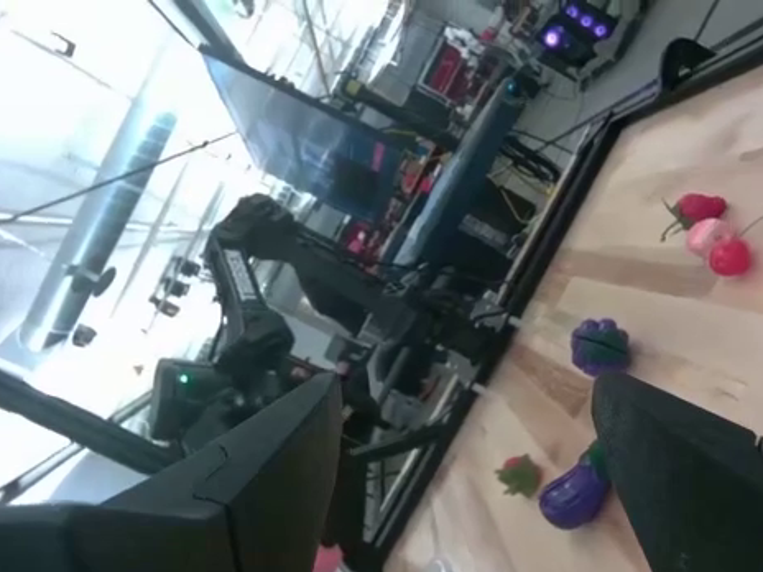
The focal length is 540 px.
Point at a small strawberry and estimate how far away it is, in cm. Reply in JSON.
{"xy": [520, 474], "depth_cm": 47.8}
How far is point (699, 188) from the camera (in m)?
0.470
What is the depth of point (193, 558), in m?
0.052
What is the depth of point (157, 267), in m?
4.360
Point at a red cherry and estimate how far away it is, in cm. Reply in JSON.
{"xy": [732, 253], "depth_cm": 35.6}
